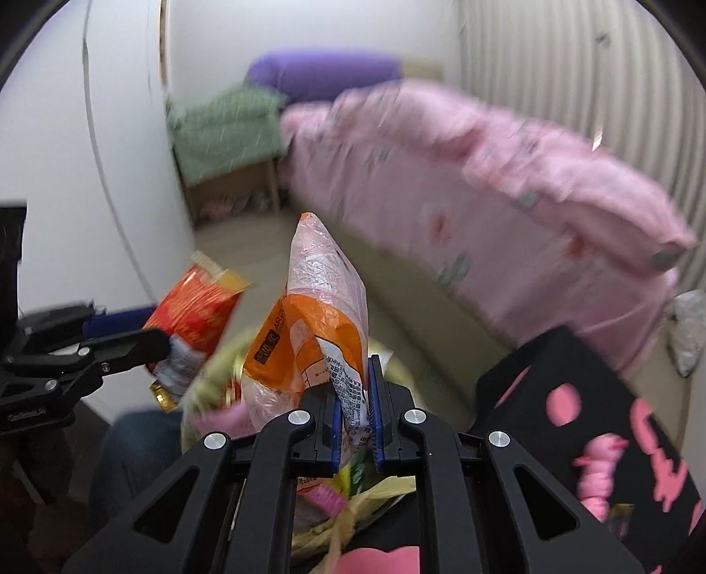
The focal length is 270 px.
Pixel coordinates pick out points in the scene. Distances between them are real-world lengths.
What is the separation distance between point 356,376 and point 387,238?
0.735 meters

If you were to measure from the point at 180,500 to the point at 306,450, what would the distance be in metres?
0.041

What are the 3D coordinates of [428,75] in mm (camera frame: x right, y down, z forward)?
(647, -1903, 1715)

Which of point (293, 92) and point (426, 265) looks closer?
point (426, 265)

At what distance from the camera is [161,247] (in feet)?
2.407

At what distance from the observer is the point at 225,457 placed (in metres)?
0.061

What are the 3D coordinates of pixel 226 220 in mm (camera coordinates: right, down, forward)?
(-859, -514, 1653)

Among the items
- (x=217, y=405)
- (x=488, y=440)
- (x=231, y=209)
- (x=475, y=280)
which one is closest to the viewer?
(x=488, y=440)

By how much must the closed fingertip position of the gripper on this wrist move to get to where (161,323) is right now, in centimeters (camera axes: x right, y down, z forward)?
(-11.3, -2.1, 0.0)

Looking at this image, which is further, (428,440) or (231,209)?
(231,209)

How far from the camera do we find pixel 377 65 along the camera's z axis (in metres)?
1.482

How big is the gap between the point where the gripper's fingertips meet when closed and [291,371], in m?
0.040

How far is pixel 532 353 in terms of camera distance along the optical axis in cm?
31.2

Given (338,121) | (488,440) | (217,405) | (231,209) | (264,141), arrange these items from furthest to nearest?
(231,209), (264,141), (338,121), (217,405), (488,440)

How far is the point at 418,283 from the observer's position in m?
0.732

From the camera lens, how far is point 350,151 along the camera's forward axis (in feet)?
2.676

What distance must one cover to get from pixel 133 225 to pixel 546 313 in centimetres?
91.9

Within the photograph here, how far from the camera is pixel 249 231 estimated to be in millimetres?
1512

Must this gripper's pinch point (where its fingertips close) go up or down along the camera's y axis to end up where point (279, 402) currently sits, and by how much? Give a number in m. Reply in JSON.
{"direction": "down", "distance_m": 0.022}

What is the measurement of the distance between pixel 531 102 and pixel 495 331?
2212mm

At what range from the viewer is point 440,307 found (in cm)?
67.7

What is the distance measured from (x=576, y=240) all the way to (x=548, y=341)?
0.175 metres

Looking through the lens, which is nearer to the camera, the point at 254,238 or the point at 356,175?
the point at 356,175

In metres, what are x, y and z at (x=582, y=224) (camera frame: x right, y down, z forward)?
(0.337, -0.106, 0.286)

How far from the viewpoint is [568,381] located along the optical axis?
0.217 m

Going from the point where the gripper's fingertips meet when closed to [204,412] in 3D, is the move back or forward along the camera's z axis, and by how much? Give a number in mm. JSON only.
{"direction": "forward", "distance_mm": 94}

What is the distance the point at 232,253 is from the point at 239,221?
382 mm
